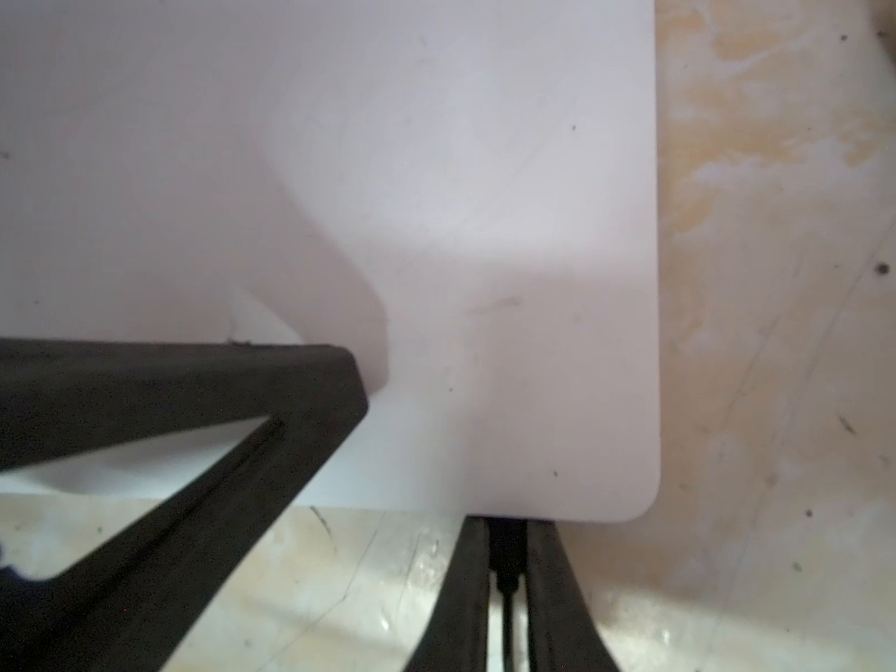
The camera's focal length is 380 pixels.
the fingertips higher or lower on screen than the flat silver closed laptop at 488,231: lower
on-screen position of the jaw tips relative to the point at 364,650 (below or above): above
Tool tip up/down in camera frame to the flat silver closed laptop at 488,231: up
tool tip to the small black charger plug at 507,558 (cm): 0.4
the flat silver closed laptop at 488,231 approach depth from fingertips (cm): 2.2
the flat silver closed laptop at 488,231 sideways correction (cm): 0.4 to the left
